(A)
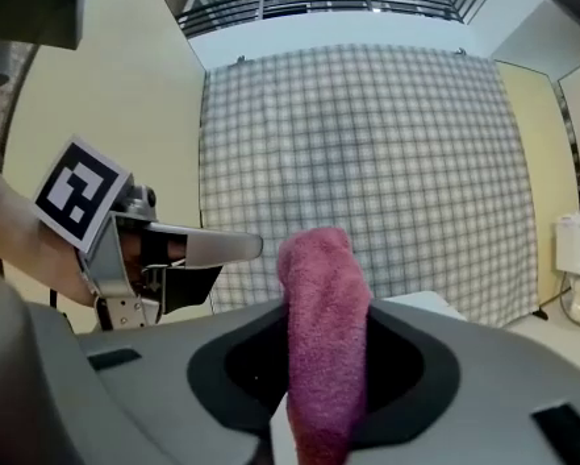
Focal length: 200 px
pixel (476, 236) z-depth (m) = 0.58
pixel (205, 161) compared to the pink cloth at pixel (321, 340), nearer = pink cloth at pixel (321, 340)
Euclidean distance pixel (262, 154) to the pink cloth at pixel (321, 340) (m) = 0.70
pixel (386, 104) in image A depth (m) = 0.59
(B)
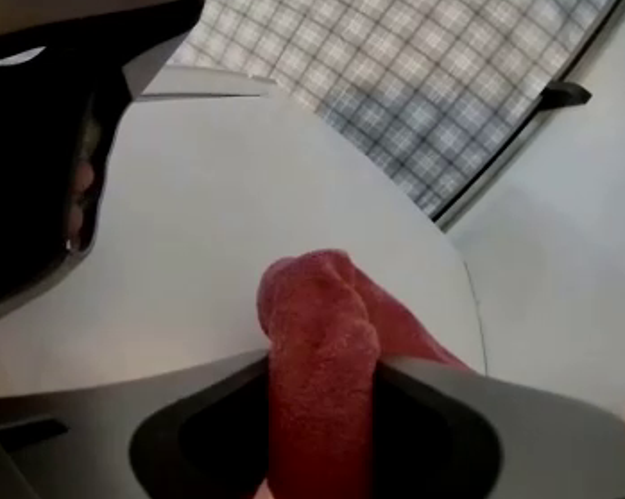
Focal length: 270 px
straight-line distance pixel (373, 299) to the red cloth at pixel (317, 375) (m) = 0.04
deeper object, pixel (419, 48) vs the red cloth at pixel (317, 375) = pixel (419, 48)
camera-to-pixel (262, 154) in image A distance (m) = 0.70
